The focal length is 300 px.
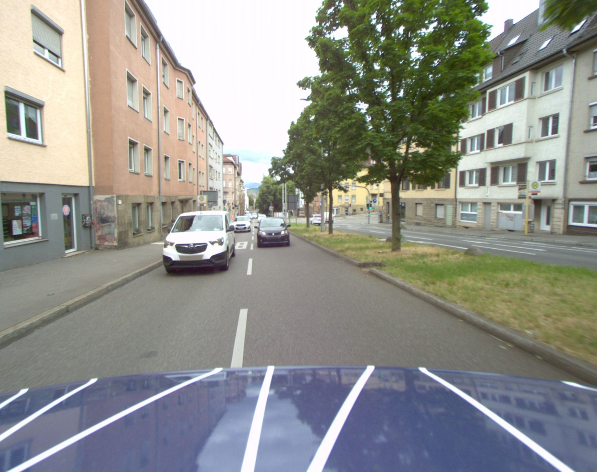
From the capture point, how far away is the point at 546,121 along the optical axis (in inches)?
854

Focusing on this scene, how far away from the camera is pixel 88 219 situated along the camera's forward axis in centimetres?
1058

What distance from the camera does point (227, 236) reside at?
905 centimetres

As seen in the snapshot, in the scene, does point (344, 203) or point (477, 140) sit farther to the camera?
point (344, 203)

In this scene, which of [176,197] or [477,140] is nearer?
[176,197]

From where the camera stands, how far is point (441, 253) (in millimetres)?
10954

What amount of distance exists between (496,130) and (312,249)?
65.1ft

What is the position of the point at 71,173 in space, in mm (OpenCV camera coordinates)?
(-8153, -2224, 9706)

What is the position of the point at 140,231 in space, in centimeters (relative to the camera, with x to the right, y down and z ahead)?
(-777, -22, 1363)

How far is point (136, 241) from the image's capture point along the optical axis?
13.3 metres

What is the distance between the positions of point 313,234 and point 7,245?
16.0 metres

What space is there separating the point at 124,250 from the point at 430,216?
3117 centimetres

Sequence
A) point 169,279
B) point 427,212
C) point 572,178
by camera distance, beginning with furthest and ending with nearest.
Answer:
point 427,212
point 572,178
point 169,279

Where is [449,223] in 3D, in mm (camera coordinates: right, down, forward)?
(14797, -1289, 31082)

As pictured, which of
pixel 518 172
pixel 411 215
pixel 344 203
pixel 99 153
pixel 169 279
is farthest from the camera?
pixel 344 203

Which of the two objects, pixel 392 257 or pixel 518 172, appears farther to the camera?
pixel 518 172

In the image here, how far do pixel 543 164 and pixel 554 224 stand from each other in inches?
178

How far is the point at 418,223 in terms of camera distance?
3690cm

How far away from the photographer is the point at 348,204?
78572mm

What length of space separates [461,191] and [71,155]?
30224 mm

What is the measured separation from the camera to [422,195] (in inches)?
1399

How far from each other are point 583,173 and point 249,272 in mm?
21248

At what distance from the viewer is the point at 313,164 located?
17631mm
